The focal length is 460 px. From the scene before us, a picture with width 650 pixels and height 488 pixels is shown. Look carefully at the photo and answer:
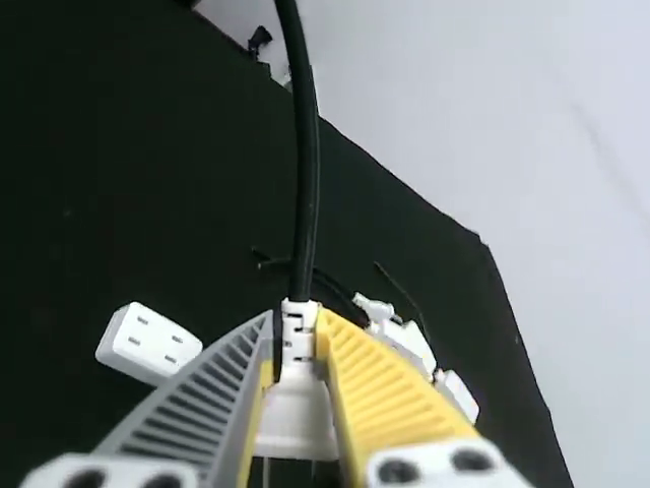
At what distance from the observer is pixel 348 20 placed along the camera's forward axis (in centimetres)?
110.8

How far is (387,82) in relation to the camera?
1001mm

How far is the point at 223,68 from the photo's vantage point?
0.47 meters

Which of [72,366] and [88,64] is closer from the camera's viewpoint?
[72,366]

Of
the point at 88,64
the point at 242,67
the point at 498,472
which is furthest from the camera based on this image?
the point at 242,67

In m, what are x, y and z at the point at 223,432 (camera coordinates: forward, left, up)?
(0.084, 0.016, -0.035)

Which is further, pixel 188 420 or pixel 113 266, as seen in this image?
pixel 113 266

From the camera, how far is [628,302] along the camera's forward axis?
658 millimetres

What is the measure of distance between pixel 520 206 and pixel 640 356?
0.911 ft

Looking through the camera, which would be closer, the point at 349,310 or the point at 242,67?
the point at 349,310

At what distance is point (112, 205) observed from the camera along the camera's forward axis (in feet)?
0.96

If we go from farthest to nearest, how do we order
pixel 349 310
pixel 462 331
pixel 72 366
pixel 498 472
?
pixel 462 331, pixel 349 310, pixel 72 366, pixel 498 472

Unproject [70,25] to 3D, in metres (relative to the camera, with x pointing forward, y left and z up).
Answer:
(0.338, 0.178, 0.156)

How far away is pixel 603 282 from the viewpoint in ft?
2.23

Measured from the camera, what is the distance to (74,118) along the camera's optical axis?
303 mm

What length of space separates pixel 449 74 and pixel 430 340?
0.59 m

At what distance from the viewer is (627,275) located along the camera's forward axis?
0.66m

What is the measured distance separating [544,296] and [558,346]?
0.253 feet

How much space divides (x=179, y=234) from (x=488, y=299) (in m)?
0.55

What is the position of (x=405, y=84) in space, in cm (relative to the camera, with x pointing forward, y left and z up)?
(96.9, -19.2, 32.2)

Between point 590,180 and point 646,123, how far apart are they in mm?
107

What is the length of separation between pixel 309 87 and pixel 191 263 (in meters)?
0.22

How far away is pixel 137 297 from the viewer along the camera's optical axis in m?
0.28
